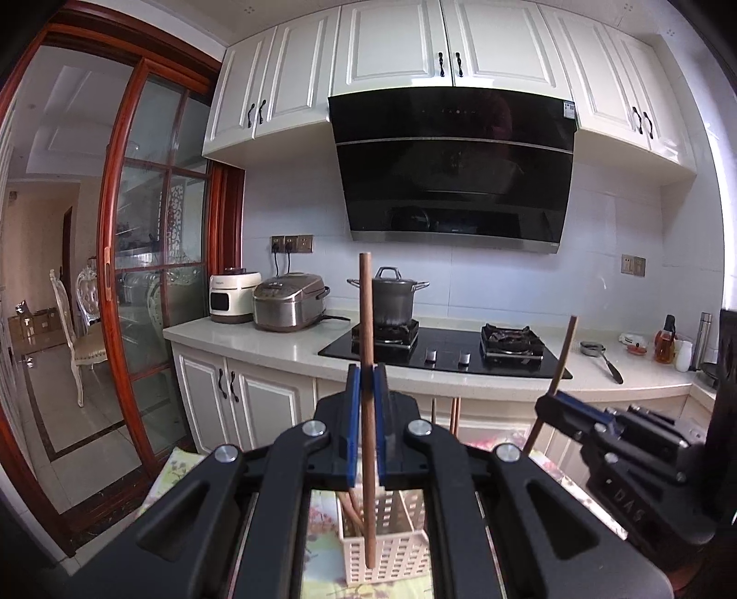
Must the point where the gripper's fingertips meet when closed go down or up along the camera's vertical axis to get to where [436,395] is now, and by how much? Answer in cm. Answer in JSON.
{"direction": "down", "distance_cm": 21.2}

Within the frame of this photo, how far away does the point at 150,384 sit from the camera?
3.595 feet

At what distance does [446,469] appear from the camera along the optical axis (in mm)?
62

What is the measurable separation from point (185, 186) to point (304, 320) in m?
1.003

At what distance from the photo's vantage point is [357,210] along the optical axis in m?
1.138

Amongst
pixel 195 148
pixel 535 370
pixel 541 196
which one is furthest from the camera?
pixel 195 148

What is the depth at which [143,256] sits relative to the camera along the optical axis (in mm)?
1028

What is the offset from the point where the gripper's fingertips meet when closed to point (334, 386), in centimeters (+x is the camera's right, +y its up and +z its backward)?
(-9.9, -21.4, -69.0)

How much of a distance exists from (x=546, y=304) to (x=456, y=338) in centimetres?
49.5

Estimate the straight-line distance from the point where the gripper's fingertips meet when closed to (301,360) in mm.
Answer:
743

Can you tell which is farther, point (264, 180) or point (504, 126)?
point (264, 180)

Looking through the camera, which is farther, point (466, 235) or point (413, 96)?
point (466, 235)

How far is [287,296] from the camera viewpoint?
1062 millimetres

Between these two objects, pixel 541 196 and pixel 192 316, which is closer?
pixel 541 196

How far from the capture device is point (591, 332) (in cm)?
103.3

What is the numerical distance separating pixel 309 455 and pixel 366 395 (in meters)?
0.051

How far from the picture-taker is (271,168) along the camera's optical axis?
1404 millimetres

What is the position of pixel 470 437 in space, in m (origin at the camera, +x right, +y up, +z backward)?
(0.298, -0.388, -0.721)

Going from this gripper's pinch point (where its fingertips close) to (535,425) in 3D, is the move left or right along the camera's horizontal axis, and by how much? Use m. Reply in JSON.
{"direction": "right", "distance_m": 0.112}

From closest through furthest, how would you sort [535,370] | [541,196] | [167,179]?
[535,370] → [541,196] → [167,179]

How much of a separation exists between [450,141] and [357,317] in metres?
0.867

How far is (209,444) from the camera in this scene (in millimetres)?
1106

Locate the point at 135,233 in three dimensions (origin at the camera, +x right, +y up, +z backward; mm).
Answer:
(-1075, 324, -964)

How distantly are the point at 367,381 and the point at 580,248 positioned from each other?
53.15 inches

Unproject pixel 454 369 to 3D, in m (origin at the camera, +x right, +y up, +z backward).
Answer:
(0.246, -0.187, -0.763)

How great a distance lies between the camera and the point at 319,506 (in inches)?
15.26

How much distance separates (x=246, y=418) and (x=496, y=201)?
1268 millimetres
